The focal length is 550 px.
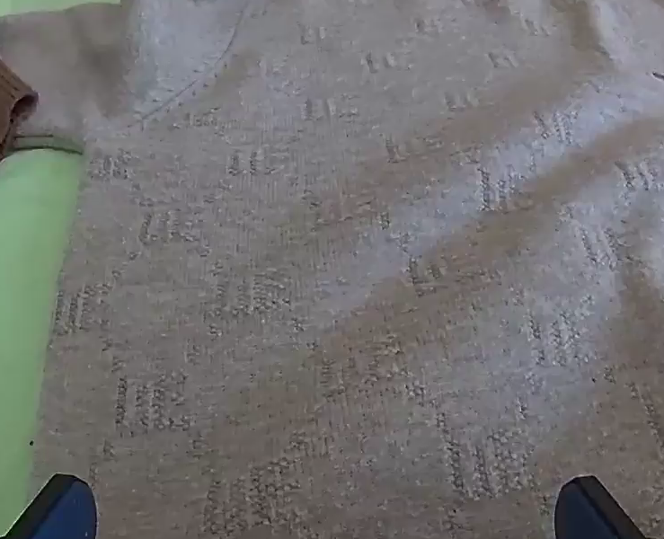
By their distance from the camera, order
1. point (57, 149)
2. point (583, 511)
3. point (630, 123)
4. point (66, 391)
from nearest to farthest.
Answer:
point (583, 511) < point (66, 391) < point (630, 123) < point (57, 149)

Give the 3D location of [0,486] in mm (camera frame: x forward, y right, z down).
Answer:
(150, -110, 69)

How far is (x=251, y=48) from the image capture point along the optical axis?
0.903 ft

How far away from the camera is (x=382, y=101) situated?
0.240m

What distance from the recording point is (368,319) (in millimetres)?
164

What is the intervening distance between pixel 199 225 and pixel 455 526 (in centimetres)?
13.4

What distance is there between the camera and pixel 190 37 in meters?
0.280

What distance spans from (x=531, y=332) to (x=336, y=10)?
0.225 metres

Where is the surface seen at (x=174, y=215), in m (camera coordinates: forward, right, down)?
(0.203, -0.059, -0.021)

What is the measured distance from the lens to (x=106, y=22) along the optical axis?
0.307 m

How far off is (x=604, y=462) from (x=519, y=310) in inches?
2.05

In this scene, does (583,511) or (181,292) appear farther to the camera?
(181,292)

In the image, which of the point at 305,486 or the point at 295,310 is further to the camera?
the point at 295,310

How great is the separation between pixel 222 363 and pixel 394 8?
0.236 meters

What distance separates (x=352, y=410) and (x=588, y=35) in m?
0.260

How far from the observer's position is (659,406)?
0.138 m

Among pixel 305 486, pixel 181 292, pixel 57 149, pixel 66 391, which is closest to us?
pixel 305 486

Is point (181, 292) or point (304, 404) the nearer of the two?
point (304, 404)

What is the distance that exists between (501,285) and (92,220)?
0.503 ft

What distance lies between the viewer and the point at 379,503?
13.1 centimetres

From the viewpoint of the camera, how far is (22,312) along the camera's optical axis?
0.195 meters

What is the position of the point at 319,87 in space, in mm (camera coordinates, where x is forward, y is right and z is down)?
(250, -6, -85)

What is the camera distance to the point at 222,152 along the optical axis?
0.735 feet
